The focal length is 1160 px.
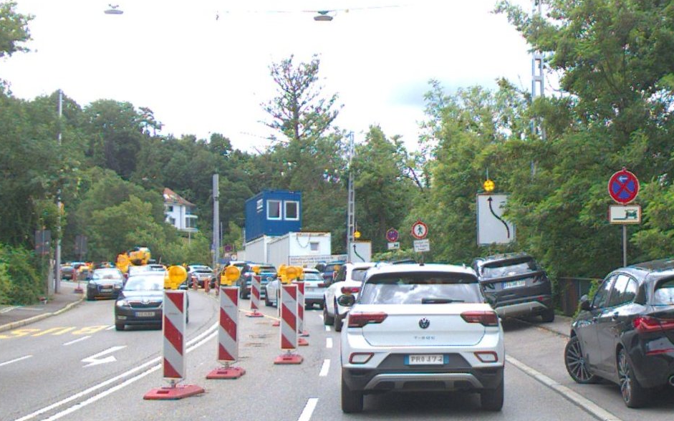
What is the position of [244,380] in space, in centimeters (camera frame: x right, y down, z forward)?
(-130, 230, 1660)

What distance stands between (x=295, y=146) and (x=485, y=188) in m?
35.0

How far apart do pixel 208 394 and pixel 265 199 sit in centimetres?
6105

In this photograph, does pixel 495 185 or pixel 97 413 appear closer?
pixel 97 413

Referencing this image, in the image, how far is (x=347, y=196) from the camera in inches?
2882

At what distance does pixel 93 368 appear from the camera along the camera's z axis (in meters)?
19.5

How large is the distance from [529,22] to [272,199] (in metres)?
47.3

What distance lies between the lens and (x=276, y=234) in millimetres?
75615

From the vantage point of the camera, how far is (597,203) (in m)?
26.1

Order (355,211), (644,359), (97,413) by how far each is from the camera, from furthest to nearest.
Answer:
(355,211) > (97,413) > (644,359)

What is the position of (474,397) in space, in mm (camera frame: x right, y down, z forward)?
(1383, 1805, 11572)

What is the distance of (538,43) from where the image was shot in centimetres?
3030

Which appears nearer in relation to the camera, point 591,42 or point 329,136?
point 591,42

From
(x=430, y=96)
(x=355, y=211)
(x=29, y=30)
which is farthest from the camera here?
(x=355, y=211)

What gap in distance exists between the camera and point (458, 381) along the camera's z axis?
37.5 feet

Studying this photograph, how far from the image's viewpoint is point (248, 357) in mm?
20844

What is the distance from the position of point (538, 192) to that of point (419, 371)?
19.6m

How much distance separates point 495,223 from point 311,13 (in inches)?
347

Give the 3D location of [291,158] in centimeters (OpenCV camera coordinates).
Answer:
(-295, -329, 7856)

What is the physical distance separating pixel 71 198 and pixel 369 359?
146ft

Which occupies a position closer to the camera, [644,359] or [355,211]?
[644,359]

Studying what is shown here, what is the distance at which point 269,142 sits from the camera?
253ft

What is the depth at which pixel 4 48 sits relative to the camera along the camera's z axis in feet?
174
